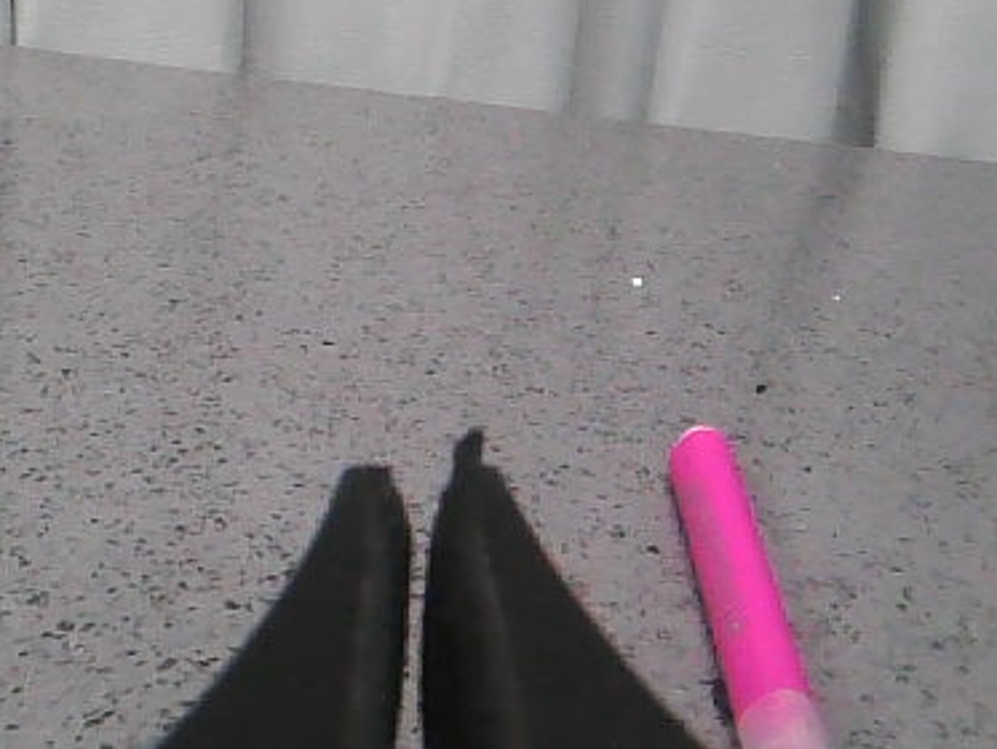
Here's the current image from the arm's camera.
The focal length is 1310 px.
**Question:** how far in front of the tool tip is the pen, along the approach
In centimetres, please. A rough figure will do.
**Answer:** 9 cm

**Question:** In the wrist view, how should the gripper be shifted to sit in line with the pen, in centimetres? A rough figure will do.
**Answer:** right by 6 cm, then down by 10 cm

